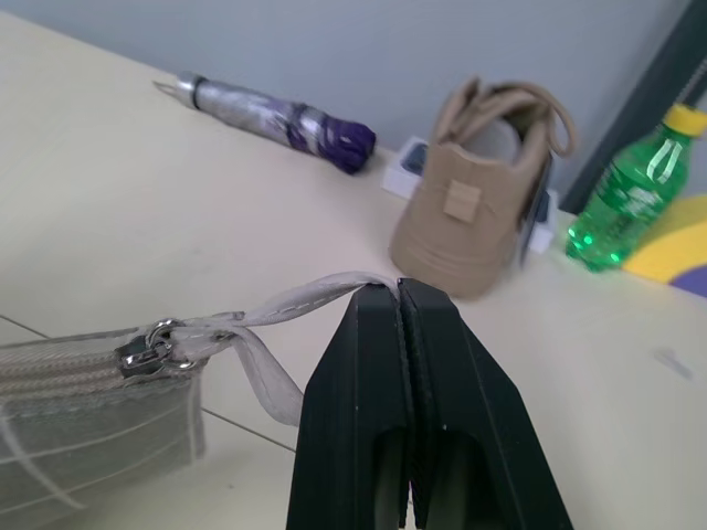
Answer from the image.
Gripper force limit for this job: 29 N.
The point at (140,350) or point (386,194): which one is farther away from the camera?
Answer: Point (386,194)
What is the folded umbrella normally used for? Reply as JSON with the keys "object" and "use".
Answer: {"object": "folded umbrella", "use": "keeping rain or sun off a person"}
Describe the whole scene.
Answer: A dark gripper is pinching the wrist strap of a translucent zippered pouch over a cream-coloured table. Behind it are a folded umbrella with purple parts, a tan bag-like item with a looped handle, and a green plastic bottle with a yellow cap. A plain bluish-grey surface is behind the table.
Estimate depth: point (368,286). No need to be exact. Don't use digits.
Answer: Nine centimetres
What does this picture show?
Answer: A black gripper holds the strap of a see-through zipped pouch above a pale tabletop with several other items on it.
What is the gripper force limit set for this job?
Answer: 29 N
